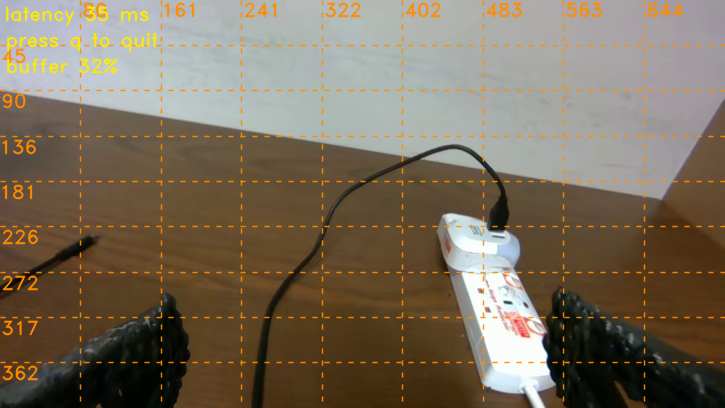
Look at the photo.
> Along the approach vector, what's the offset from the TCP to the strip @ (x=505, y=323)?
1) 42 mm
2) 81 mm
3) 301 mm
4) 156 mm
4
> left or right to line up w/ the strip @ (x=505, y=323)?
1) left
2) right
2
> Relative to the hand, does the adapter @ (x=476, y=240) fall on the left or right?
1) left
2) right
2
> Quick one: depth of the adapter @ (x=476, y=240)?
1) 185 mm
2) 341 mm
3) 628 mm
2
